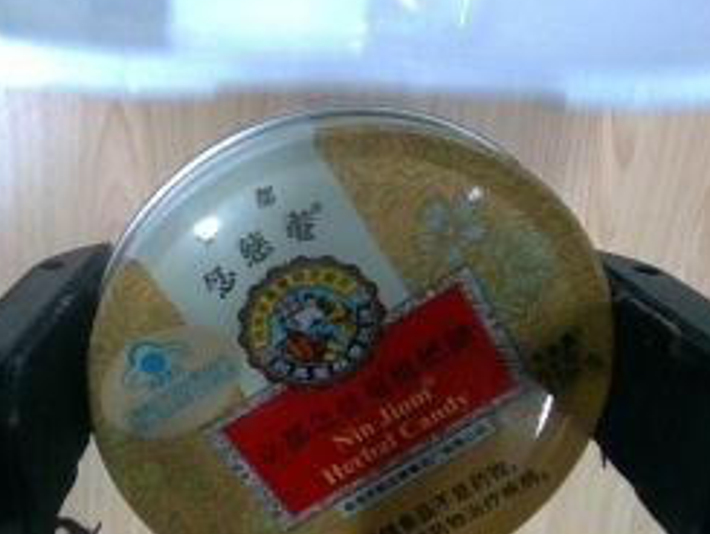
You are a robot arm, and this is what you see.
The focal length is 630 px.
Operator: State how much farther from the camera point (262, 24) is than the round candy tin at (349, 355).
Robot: 6.1 inches
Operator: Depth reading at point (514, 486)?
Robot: 3.4 inches
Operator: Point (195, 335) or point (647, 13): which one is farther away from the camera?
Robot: point (647, 13)
